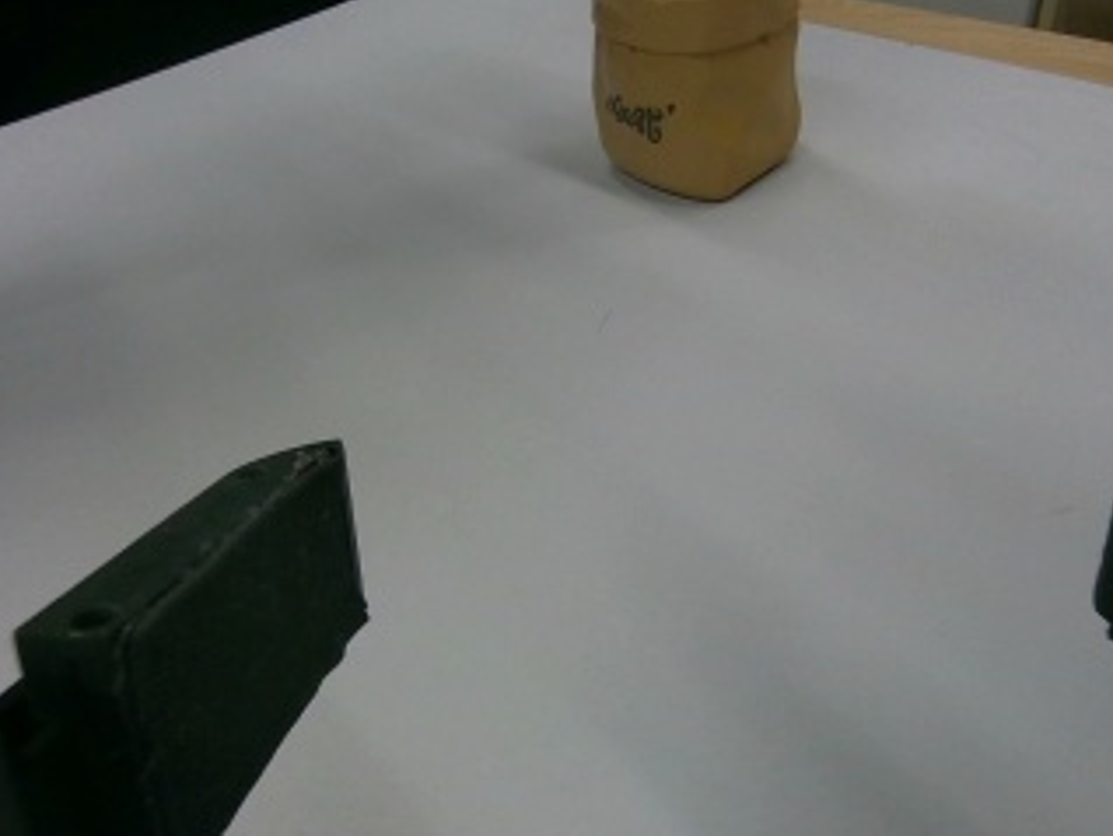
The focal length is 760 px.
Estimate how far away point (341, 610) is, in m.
0.09
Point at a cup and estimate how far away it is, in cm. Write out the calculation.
Pixel: (698, 92)
Edges: (596, 99), (796, 99)
Span in the image = 796 - 596 = 200 px
Actual span: about 7.7 cm
Distance from the camera = focal length * actual span / span in the image = 760 * 7.7 / 200 = 29.3 cm
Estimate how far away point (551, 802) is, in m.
0.15
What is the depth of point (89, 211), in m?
0.37
